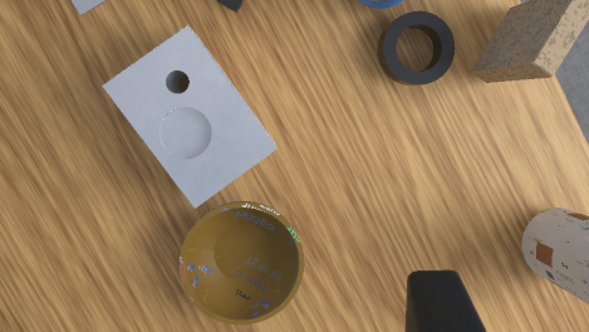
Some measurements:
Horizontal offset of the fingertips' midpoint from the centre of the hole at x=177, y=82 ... 6.1 centimeters
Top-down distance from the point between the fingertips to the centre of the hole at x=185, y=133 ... 3.5 centimeters
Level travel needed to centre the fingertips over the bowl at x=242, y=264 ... 6.6 centimeters
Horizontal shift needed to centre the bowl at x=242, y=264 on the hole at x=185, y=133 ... 9.3 centimeters
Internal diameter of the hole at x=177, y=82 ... 1.4 centimeters
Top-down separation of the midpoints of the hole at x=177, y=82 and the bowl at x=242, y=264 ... 12.4 centimeters
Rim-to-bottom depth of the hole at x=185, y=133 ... 0.4 centimeters
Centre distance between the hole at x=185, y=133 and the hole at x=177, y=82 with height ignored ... 3.1 centimeters
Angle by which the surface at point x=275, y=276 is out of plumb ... 50 degrees
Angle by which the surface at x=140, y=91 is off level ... 0 degrees
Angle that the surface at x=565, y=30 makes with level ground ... 0 degrees
